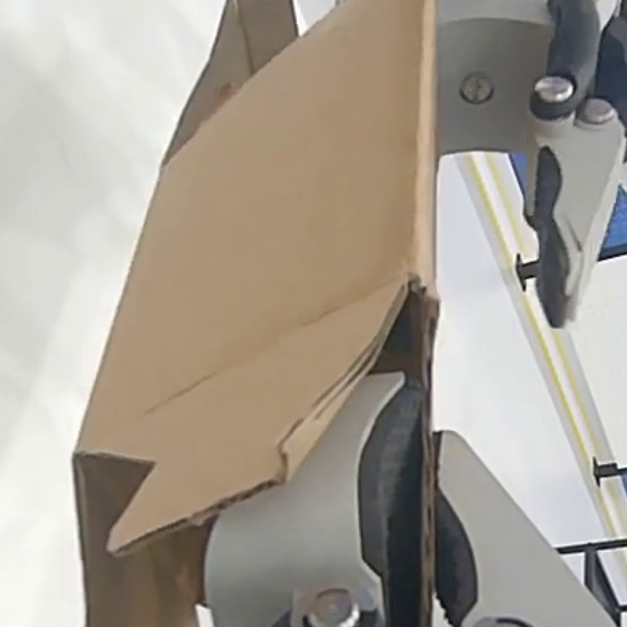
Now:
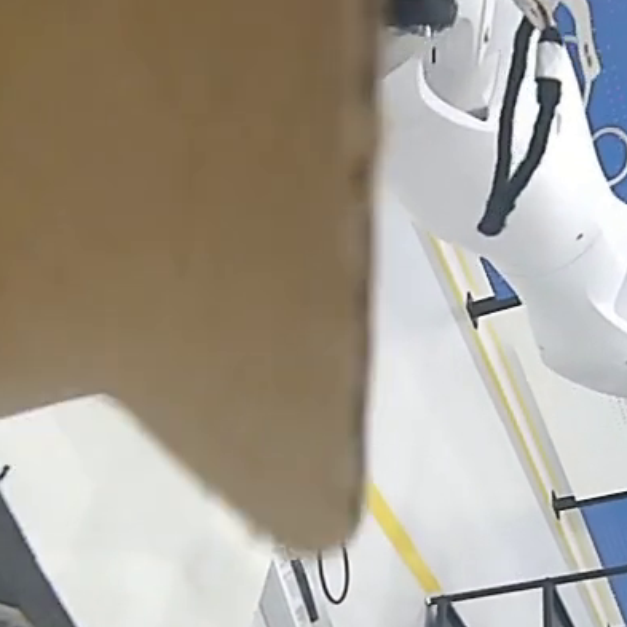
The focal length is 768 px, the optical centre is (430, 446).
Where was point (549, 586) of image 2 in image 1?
[591, 551]
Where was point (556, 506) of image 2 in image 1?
[597, 473]
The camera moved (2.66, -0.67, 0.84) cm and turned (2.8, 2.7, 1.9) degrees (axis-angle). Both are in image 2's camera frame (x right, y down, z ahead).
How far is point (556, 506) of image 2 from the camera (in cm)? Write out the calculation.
Same point in image 1: (597, 473)
Lens distortion: small
With the camera's turn undone = (597, 473) rotated by (-2.8, -2.7, -1.9) degrees = (561, 505)
Parallax in x = 561 − 556 = 5 px, too small to triangulate
Depth by eye ≈ 408.2 cm
